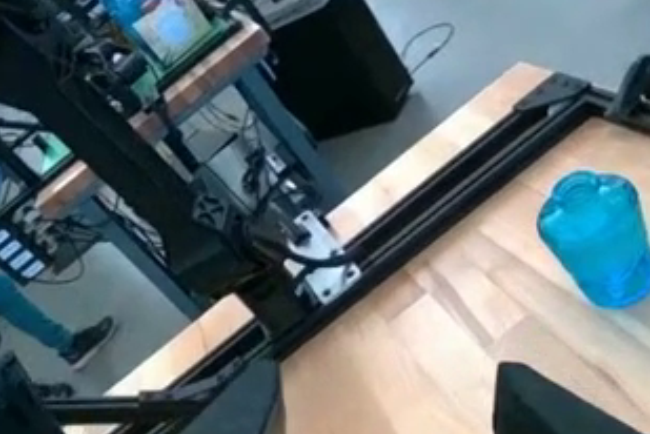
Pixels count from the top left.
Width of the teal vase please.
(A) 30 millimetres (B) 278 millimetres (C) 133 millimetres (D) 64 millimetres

(D) 64 millimetres

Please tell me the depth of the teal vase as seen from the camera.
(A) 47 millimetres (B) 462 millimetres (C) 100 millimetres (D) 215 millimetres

(B) 462 millimetres

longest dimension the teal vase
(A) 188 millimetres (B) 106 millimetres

(B) 106 millimetres

